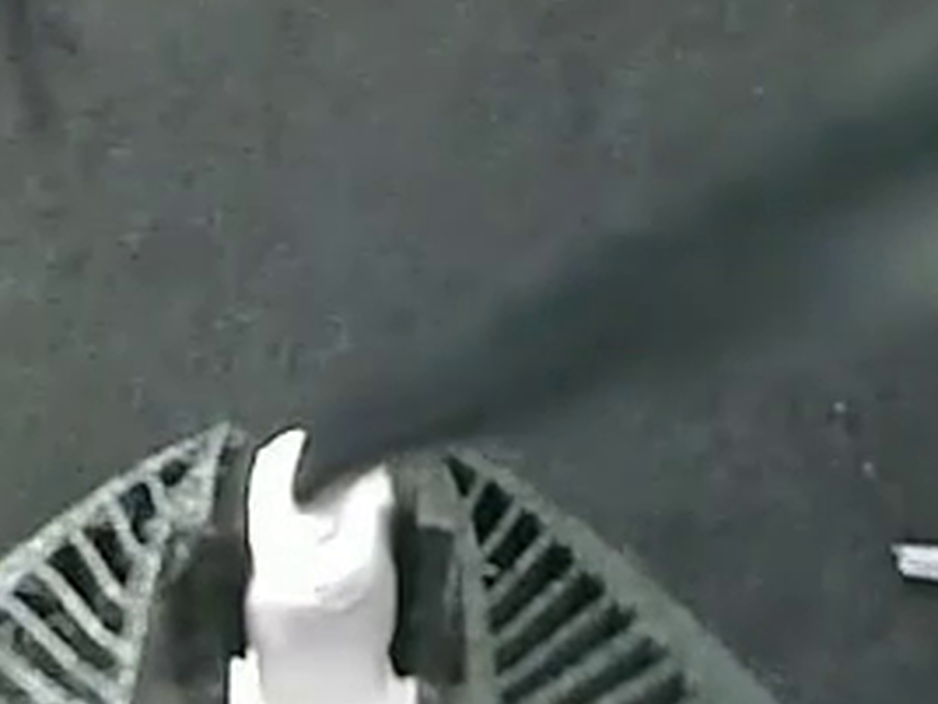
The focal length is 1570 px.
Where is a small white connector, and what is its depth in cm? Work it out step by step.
Position in the image: (313, 691)
Opposite edges: (246, 593), (397, 593)
Apparent span = 397 - 246 = 151 px
True span ≈ 1.2 cm
Distance from the camera = focal length × true span / apparent span = 1570 × 1.2 / 151 = 12.5 cm
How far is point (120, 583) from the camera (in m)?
0.115
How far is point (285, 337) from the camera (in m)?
0.256
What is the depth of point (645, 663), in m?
0.106
